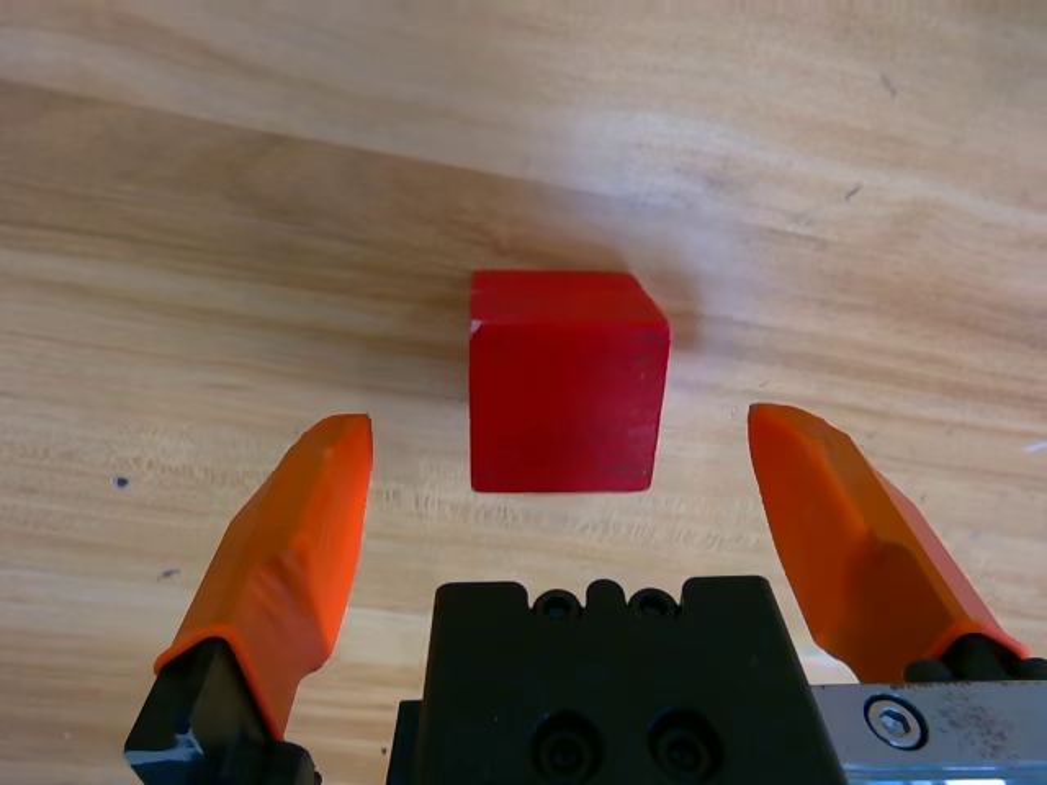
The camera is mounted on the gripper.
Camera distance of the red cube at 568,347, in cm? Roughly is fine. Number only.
13
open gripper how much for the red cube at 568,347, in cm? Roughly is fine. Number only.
4
